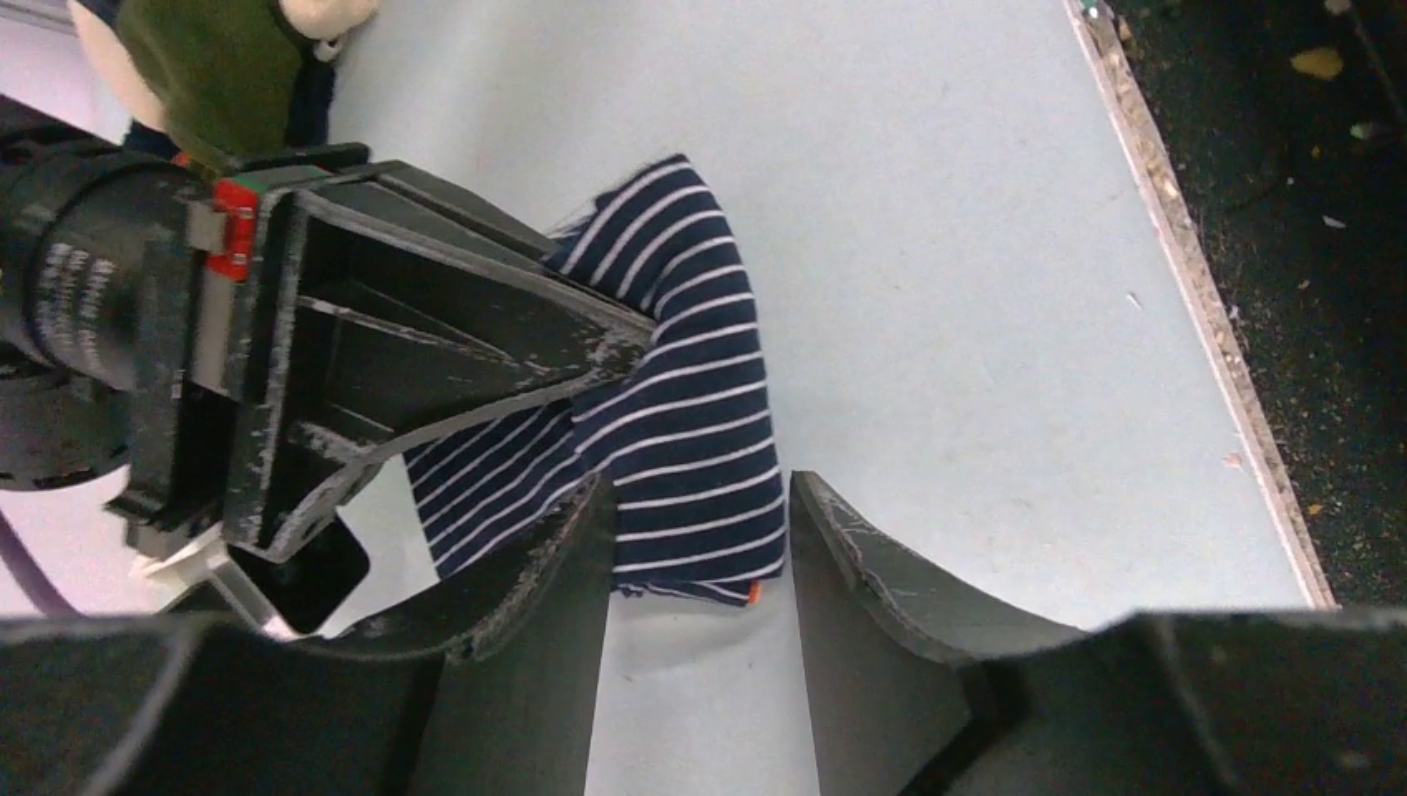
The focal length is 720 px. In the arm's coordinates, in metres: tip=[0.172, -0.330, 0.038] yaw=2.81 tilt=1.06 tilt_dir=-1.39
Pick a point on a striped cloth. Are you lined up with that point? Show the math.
Striped cloth: pixel (666, 430)
Going straight down, the gripper lands at: (743, 483)
Offset right in the picture ≈ -0.017 m
Offset up in the picture ≈ 0.012 m
Picture right, in the arm's axes = (cos(yaw), sin(yaw)) = (cos(2.81), sin(2.81)) = (-0.946, 0.326)
Picture up, in the arm's axes = (-sin(yaw), cos(yaw)) = (-0.326, -0.946)
Move = offset right × picture right + offset up × picture up = -0.017 × (-0.946, 0.326) + 0.012 × (-0.326, -0.946) = (0.012, -0.017) m
Target = tip + move = (0.172, -0.330) + (0.012, -0.017) = (0.184, -0.347) m
Length of the move = √(0.012² + (-0.017)²) = 0.021 m
Lined up (within 0.02 m)? 0.021 ≥ 0.02, so no
